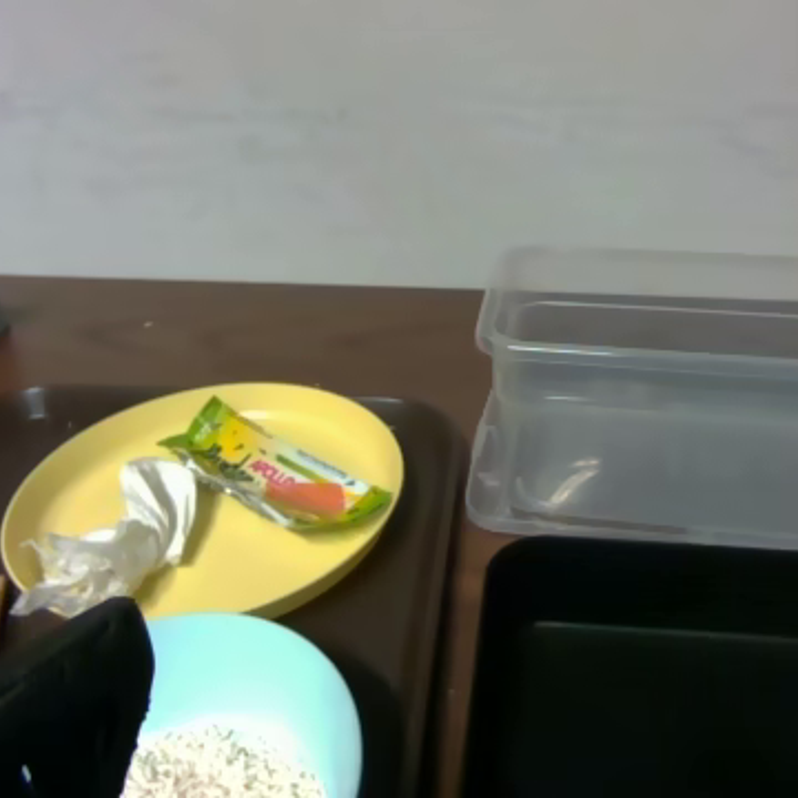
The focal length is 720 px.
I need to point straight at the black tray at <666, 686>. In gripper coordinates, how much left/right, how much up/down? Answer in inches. right by 2.7 inches, down by 5.8 inches
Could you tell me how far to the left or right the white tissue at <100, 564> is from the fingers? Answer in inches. left by 6.1 inches
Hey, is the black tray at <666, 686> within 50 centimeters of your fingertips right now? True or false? true
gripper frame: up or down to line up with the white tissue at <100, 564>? down
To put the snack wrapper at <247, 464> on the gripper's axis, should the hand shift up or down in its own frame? down
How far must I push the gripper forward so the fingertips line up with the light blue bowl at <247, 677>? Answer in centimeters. 11.4 centimeters
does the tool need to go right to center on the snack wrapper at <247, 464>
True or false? false
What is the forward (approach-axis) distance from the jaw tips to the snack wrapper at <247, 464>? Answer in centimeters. 26.0 centimeters
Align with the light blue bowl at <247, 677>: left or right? left
